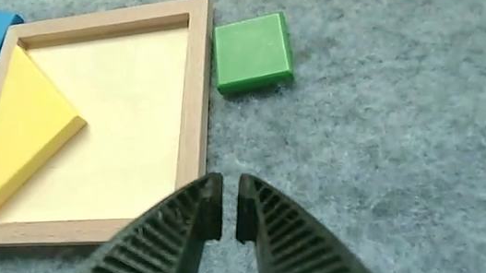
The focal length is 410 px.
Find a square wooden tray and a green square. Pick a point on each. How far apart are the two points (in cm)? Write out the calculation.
Square wooden tray: pixel (140, 57), depth ≈ 21.5 cm
Green square: pixel (253, 48), depth ≈ 19.1 cm
Gap in the image plane ≈ 5.8 cm
Depth gap = 21.5 - 19.1 = 2.4 cm
Straight-line distance = √(gap in the image plane² + depth gap²) = √(5.8² + 2.4²) = 6.3 cm
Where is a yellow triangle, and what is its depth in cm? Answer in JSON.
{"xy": [36, 120], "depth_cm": 20.2}
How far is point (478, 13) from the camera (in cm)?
18.3
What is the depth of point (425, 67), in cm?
17.8
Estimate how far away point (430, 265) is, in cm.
14.7
